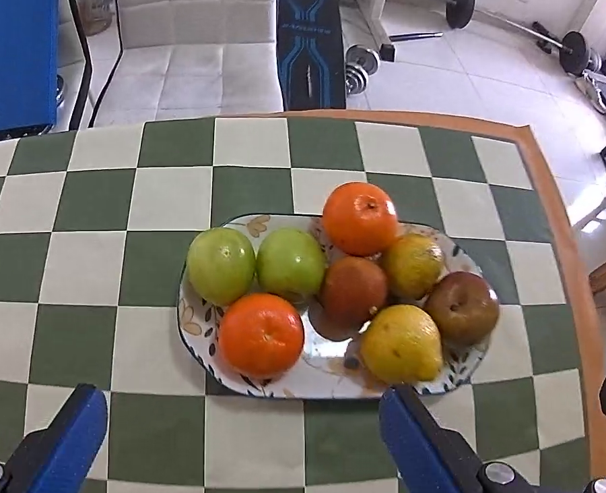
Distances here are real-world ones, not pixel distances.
- the point at <381, 446> to the point at <279, 489> dist: 90 mm
- the point at <426, 469> / the point at <569, 95> distance: 2602 mm
- the point at <279, 489> camera depth: 281 mm
- the point at <426, 469> distance from viewpoint: 87 mm
- the point at <381, 446> distance from viewpoint: 308 mm
- more remote of the point at <68, 2> and the point at <569, 95>: the point at <569, 95>
- the point at <395, 393> depth from viewpoint: 112 mm
